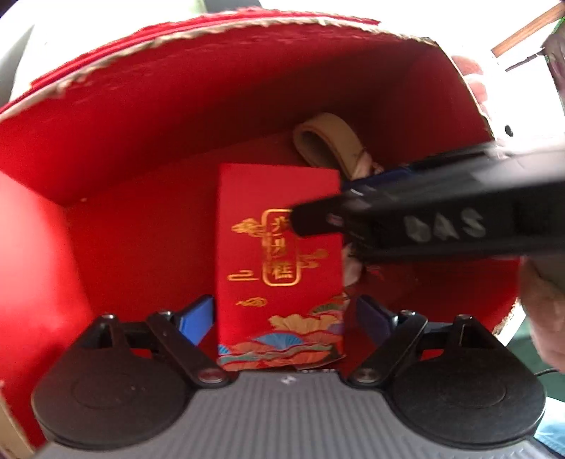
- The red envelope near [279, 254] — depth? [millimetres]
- It's about 153 mm away.
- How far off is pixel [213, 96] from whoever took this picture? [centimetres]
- Roughly 12.0 cm from the viewpoint.
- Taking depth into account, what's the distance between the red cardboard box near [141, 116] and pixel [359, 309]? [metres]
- approx 0.149 m
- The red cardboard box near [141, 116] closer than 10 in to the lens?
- Yes.
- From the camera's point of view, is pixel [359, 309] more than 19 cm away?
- No.
